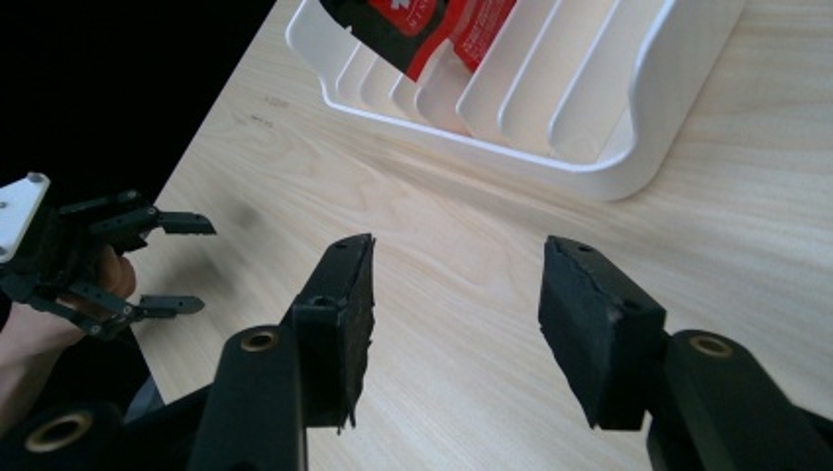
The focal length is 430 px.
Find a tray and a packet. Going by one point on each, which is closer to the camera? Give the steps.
Tray: at (631, 148), depth ~ 16.5 cm
Packet: at (443, 30), depth ~ 19.1 cm
Compare the depths: 16.5 < 19.1
Closer to the camera: tray
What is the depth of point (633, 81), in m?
0.136
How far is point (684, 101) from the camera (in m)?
0.190
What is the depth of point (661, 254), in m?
0.194
